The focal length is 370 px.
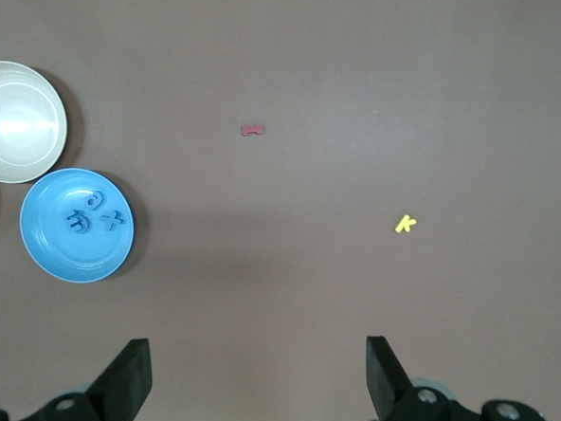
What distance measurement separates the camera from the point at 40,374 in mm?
691

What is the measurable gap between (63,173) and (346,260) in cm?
49.8

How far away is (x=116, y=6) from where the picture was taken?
1.959 ft

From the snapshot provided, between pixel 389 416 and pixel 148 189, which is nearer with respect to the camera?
pixel 389 416

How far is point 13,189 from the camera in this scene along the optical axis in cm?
64.6

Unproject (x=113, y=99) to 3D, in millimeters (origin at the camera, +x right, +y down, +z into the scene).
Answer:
(-282, -188, 617)

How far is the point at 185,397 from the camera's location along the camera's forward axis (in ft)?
2.236

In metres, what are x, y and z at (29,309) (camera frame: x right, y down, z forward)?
(-0.462, 0.183, 0.675)

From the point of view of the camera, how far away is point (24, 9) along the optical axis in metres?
0.604

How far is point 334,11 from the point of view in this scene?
1.910 ft

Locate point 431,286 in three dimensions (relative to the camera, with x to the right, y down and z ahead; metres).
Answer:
(0.262, 0.132, 0.632)

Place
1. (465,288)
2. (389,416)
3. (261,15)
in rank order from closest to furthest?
(389,416) < (261,15) < (465,288)

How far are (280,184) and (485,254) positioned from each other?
370 millimetres

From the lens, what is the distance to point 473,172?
1.981 feet

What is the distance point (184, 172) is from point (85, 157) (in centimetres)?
17.4

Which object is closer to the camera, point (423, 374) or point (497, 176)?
point (497, 176)

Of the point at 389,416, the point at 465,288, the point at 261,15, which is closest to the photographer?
the point at 389,416

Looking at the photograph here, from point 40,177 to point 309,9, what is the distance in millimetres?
540

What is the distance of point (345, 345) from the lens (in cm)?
65.3

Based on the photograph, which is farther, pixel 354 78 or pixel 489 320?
pixel 489 320

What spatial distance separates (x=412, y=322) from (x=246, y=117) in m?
0.457

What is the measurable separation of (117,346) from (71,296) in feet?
0.406

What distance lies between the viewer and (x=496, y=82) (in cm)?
58.3
